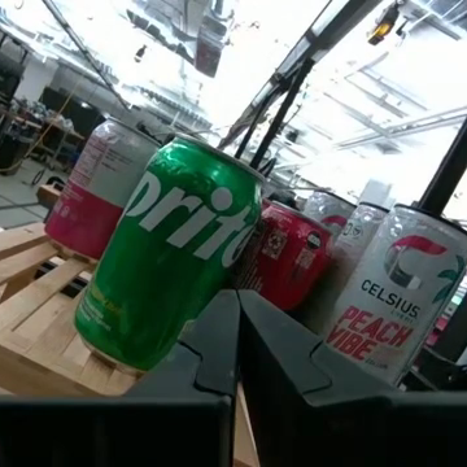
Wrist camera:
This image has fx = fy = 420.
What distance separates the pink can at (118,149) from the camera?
about 0.362 metres
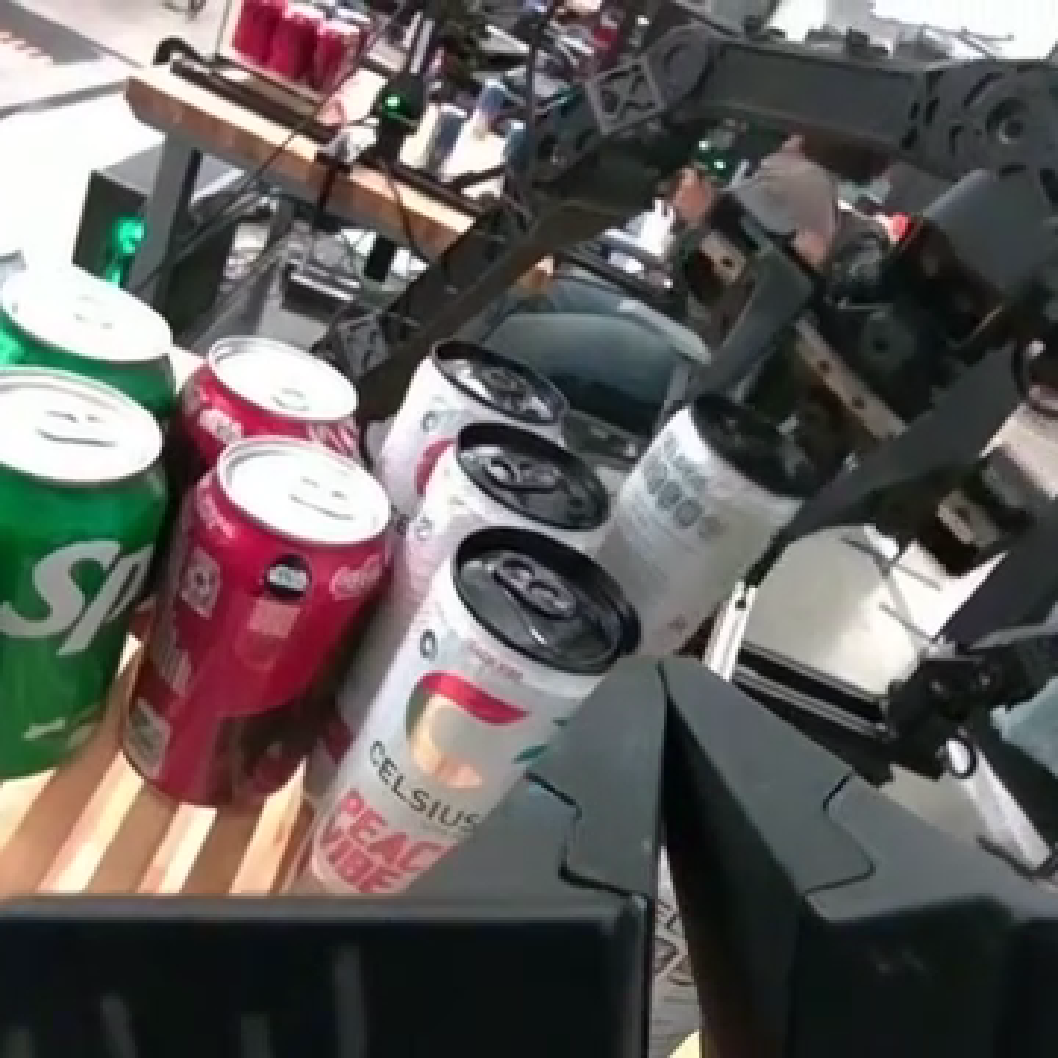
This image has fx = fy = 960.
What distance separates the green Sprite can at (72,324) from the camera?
about 0.311 metres
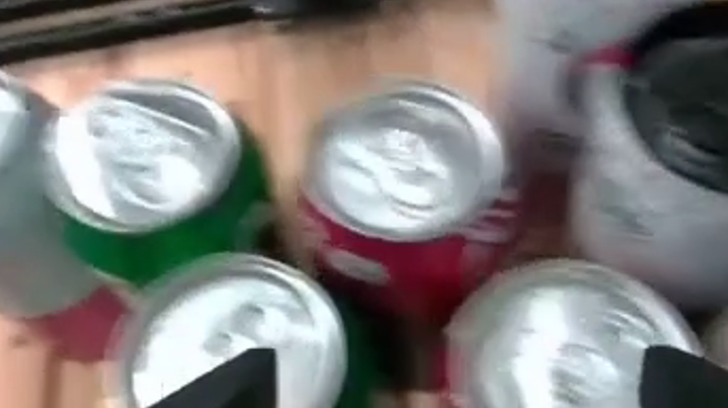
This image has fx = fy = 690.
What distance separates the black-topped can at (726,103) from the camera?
about 0.152 metres
